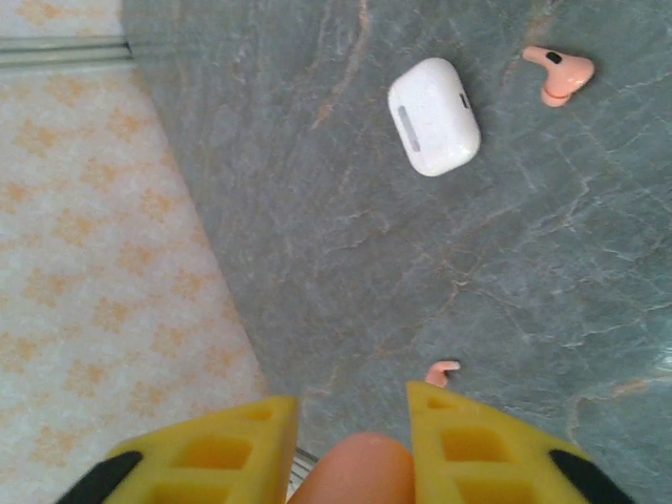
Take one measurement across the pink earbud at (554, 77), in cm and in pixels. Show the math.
Actual span ≈ 2.2 cm
Opposite edges: (548, 105), (560, 52)
Span in the image = √((560 - 548)² + (105 - 52)²) = 54 px
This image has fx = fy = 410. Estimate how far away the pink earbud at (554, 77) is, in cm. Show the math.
Distance = focal length × actual span / span in the image = 410 × 2.2 / 54 = 16.7 cm
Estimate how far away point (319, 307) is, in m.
0.43
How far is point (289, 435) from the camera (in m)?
0.07
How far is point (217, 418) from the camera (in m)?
0.07
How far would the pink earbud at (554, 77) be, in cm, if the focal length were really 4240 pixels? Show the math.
Distance = focal length × actual span / span in the image = 4240 × 2.2 / 54 = 172.7 cm
